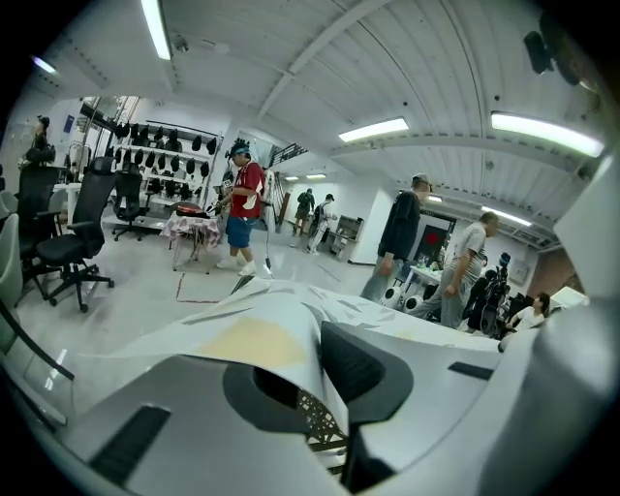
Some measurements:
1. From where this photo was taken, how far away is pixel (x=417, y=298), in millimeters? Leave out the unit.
1903
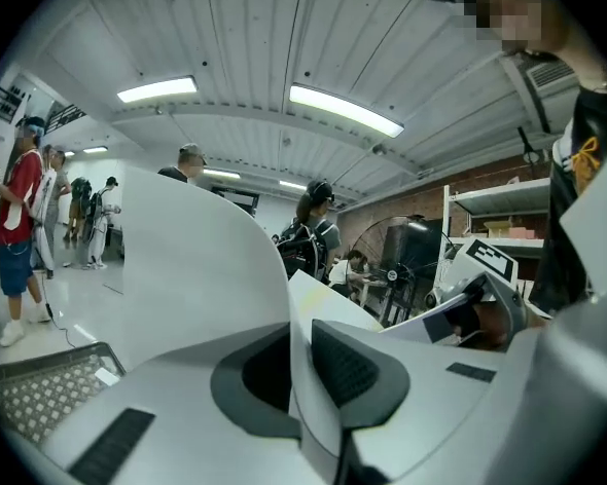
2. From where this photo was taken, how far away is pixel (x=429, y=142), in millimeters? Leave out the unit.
1650
